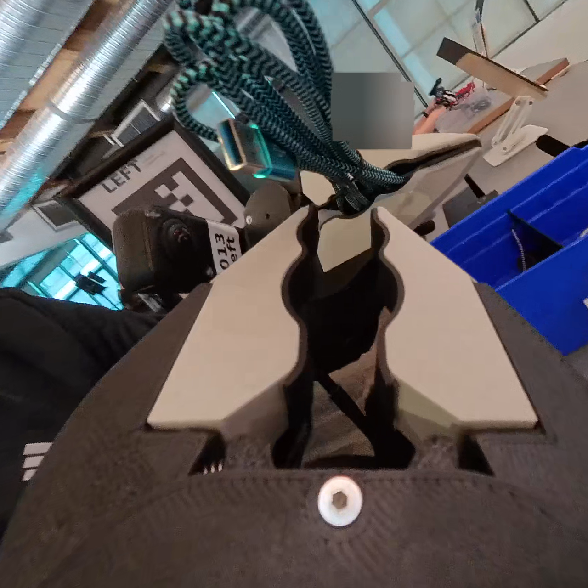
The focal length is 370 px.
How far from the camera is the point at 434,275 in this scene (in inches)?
3.63

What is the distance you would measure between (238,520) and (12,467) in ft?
1.17

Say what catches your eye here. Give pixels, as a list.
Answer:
- wooden board (489, 119)

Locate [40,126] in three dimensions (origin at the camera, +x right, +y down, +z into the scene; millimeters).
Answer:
(-2249, -1549, 3518)

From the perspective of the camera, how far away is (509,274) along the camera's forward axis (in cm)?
47.5

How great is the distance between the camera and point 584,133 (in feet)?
2.27

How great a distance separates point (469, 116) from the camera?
1.64 metres

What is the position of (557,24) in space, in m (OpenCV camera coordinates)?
(3.045, -3.124, 3.515)

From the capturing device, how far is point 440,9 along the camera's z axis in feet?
12.62

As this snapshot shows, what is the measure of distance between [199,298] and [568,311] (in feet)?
1.09

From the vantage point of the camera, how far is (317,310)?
0.33 meters

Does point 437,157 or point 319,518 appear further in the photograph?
point 437,157

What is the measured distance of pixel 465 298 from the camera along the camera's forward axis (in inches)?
3.35

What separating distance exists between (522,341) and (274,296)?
5.6cm

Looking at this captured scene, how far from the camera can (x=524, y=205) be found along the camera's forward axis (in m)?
0.44

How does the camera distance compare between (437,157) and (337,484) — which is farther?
(437,157)

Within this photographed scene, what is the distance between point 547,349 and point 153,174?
717 mm
